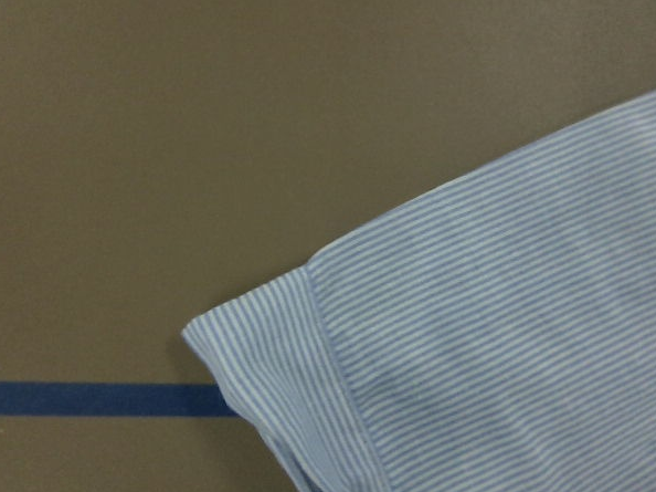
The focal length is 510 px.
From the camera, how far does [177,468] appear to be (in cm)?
16.1

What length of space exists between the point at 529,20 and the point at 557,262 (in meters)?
0.088

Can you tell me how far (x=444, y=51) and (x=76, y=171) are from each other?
13.0 centimetres

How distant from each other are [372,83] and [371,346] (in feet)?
0.292

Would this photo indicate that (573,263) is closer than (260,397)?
No

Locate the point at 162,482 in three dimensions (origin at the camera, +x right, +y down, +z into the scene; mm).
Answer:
(-52, 74, 160)

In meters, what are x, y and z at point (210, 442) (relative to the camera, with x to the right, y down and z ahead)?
(-0.037, 0.063, 0.163)

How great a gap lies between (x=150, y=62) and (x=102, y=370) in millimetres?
100

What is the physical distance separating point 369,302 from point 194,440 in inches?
2.79

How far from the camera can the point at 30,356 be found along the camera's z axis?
0.157 meters

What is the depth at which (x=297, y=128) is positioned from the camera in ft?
0.566

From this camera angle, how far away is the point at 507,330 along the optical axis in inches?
6.81

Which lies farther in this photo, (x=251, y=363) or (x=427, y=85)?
(x=427, y=85)

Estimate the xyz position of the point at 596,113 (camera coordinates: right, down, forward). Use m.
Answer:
(0.098, -0.048, 0.188)

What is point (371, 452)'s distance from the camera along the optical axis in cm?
16.3

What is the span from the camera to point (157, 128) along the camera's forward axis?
0.166m

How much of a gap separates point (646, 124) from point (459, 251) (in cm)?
8.7

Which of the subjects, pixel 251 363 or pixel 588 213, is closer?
pixel 251 363

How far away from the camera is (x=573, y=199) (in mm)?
182

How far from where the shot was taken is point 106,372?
0.160 metres

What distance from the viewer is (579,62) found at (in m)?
0.189
